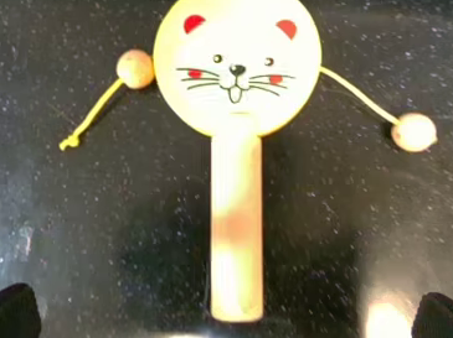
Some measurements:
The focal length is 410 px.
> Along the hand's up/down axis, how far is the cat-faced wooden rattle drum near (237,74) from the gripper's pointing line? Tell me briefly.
Roughly 42 millimetres up.
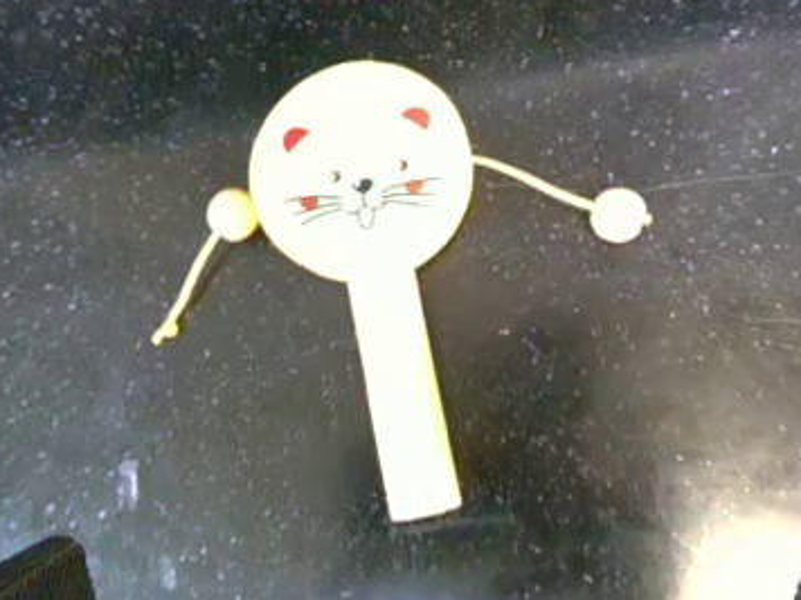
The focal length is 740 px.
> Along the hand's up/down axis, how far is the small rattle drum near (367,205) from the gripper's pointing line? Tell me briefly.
Roughly 21 millimetres up.
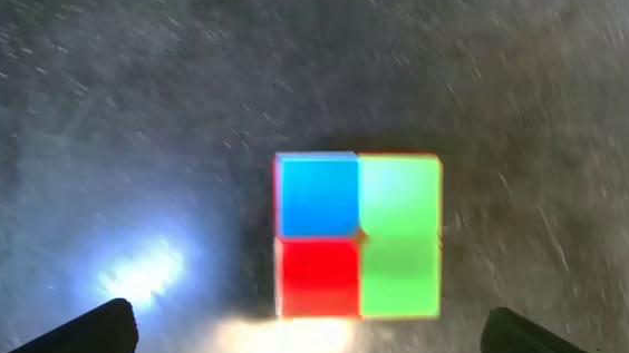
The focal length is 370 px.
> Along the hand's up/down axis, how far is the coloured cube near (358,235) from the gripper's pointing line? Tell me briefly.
Roughly 13 millimetres up.
